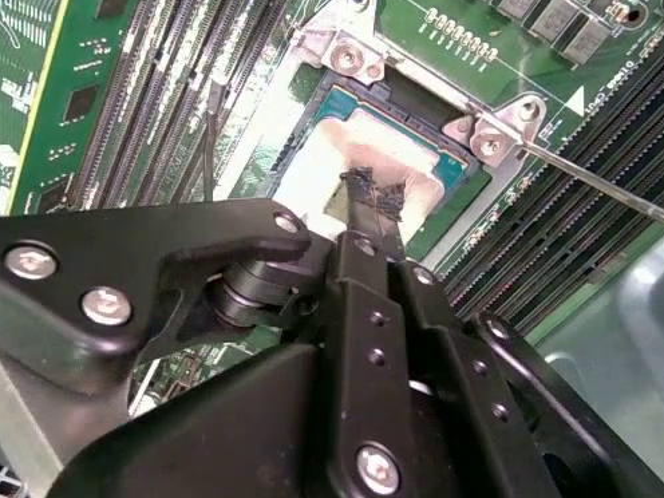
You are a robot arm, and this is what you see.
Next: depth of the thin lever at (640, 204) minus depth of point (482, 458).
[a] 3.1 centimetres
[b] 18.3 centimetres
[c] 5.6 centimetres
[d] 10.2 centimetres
[a]

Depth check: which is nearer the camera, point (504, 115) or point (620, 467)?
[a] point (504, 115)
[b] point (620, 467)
[b]

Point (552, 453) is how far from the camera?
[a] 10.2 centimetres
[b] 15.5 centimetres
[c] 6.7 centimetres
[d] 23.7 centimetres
[a]

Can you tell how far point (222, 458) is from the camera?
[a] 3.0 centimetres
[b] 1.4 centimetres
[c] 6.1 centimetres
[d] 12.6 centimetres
[c]

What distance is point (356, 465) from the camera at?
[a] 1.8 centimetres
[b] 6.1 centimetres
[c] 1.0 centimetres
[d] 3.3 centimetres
[b]

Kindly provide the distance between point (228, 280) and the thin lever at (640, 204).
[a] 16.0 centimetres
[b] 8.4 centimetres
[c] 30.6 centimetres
[b]

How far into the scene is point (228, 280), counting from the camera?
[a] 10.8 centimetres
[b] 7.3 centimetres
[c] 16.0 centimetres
[a]

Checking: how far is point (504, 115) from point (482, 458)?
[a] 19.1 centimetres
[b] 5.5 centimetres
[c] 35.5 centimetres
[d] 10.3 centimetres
[d]

